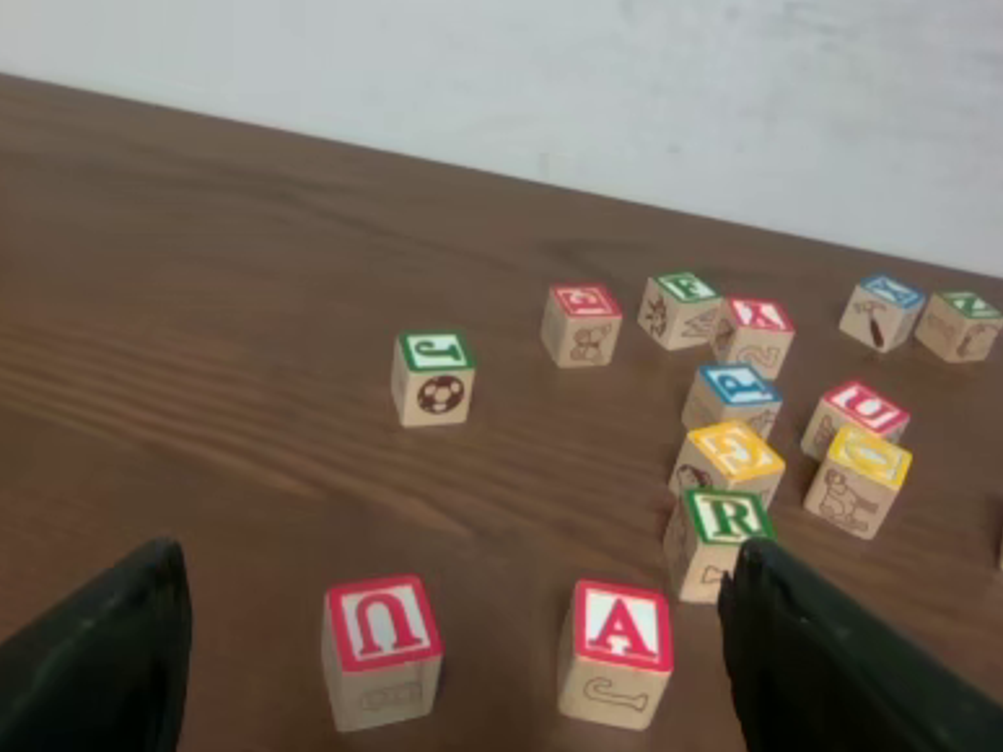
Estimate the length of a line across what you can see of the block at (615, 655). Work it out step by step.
True span ≈ 3.3 cm
Endpoints: (562, 647), (672, 664)
Apparent span = sqrt((672 - 562)^2 + (664 - 647)^2) = 111 px
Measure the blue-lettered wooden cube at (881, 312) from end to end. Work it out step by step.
True span ≈ 4.0 cm
Endpoints: (866, 344), (897, 282)
Apparent span = sqrt((897 - 866)^2 + (344 - 282)^2) = 69 px
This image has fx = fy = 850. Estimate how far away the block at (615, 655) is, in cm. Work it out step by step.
Distance from the camera = focal length * true span / apparent span = 850 * 3.3 / 111 = 25.3 cm
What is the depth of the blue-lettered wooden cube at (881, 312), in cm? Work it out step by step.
Distance from the camera = focal length * true span / apparent span = 850 * 4.0 / 69 = 49.3 cm
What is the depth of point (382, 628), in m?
0.250
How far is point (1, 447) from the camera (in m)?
0.335
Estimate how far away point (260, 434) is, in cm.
35.9
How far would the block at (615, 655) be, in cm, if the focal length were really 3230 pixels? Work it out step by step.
Distance from the camera = focal length * true span / apparent span = 3230 * 3.3 / 111 = 96.0 cm
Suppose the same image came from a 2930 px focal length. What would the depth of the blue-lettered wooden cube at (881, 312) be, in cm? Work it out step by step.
Distance from the camera = focal length * true span / apparent span = 2930 * 4.0 / 69 = 169.9 cm
